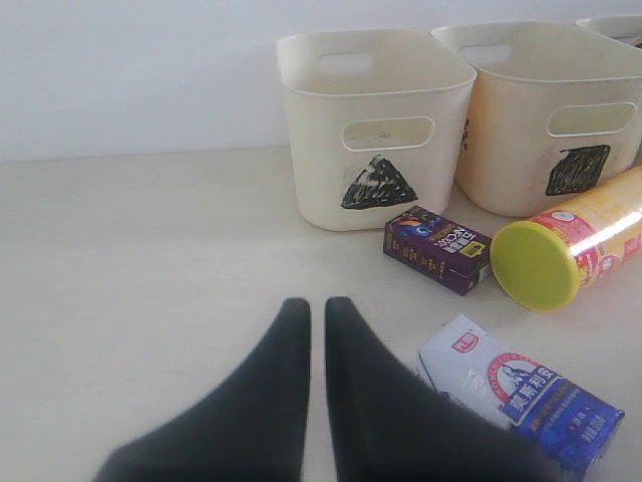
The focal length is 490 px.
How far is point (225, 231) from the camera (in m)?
0.493
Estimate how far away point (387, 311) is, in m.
0.386
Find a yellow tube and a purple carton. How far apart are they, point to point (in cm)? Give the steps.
Yellow tube: pixel (552, 255), depth ≈ 33.9 cm
Purple carton: pixel (444, 250), depth ≈ 39.9 cm
Offset in the image plane ≈ 5.7 cm
Depth offset = 39.9 - 33.9 = 6.0 cm
Straight-line distance = √(offset in the image plane² + depth offset²) = √(5.7² + 6.0²) = 8.3 cm
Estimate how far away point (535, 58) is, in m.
0.625
